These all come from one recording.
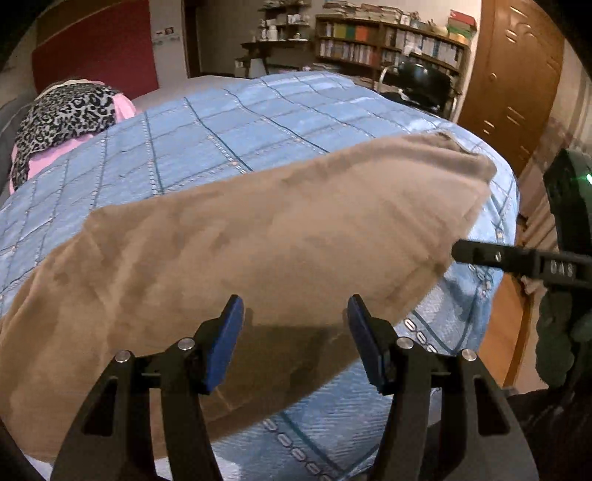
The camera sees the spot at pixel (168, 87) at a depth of 1.75 m.
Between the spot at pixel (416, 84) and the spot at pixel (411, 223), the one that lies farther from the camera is the spot at pixel (416, 84).
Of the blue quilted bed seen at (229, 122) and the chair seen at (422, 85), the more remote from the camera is the chair.
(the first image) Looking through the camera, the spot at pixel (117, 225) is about 0.19 m away.
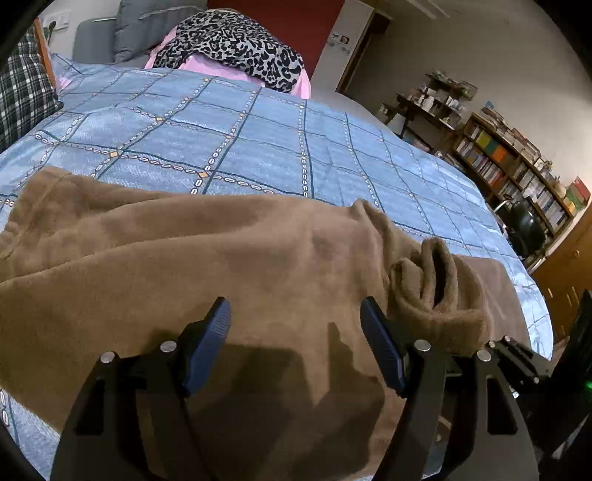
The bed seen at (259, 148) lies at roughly 0.34 m from the camera.
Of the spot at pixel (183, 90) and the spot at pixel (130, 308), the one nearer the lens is the spot at pixel (130, 308).
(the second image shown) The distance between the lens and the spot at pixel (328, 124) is 0.53 m.
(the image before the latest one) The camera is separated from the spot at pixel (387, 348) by 0.07 m.
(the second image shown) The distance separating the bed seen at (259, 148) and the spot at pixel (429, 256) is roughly 0.28 m.
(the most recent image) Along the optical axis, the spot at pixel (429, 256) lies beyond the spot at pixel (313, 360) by 0.06 m.
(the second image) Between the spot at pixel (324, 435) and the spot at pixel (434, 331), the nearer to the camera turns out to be the spot at pixel (324, 435).
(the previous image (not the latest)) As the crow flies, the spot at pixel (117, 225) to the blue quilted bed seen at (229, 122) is 0.37 m.
